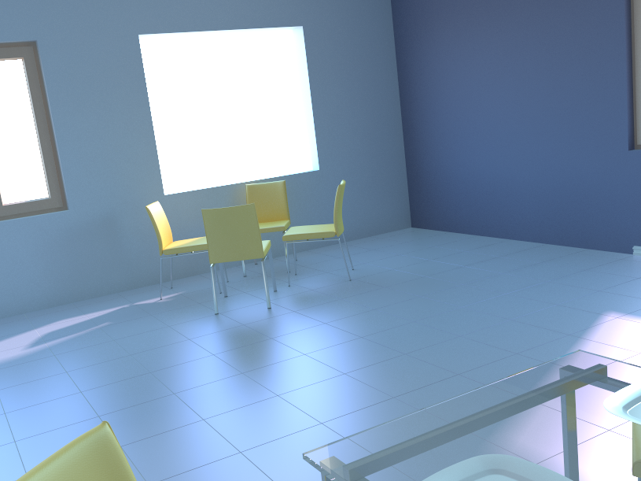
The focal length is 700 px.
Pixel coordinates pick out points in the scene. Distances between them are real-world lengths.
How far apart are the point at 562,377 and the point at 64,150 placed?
4.65 meters

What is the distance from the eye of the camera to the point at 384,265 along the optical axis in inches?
214

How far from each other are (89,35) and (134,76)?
439 millimetres

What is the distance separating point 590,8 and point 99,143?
3.68 m

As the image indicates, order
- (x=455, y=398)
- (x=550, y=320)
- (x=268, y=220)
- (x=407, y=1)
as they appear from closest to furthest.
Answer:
(x=455, y=398) < (x=550, y=320) < (x=268, y=220) < (x=407, y=1)

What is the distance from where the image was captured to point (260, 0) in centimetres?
598

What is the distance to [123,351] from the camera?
3.99m

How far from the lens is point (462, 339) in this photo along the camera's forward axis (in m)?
3.53

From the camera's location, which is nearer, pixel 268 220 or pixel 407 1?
pixel 268 220

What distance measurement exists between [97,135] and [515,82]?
10.7ft

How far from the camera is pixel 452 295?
14.3 ft

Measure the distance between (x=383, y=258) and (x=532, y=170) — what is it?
53.1 inches

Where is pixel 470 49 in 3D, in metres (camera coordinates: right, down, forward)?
(1.24, -1.57, 5.85)

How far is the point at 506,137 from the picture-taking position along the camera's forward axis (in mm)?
5678

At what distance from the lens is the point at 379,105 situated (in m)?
6.68

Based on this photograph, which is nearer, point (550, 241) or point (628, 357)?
point (628, 357)

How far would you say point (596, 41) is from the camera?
4.81m

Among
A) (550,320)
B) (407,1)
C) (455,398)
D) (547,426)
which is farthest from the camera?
(407,1)

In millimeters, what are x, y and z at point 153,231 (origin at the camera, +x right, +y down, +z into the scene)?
(-1364, -76, 5686)

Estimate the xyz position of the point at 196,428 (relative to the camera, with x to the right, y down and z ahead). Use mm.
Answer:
(-509, 770, 2824)

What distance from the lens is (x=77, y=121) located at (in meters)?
5.31

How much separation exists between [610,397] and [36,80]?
4946 millimetres

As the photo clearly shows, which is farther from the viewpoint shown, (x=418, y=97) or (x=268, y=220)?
(x=418, y=97)
